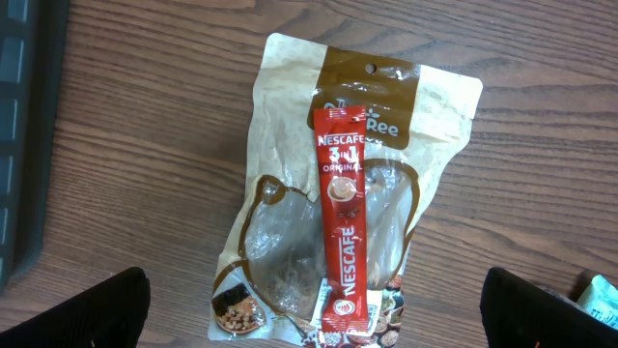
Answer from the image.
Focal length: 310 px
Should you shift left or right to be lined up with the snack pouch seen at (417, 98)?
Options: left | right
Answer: right
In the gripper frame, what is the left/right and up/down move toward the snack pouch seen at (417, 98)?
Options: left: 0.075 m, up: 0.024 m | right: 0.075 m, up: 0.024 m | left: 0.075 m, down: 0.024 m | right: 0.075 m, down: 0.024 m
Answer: right: 0.075 m, up: 0.024 m
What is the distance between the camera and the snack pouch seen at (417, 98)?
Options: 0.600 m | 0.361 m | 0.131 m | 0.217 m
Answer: 0.217 m
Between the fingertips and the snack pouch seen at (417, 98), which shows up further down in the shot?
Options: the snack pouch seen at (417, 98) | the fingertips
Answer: the fingertips
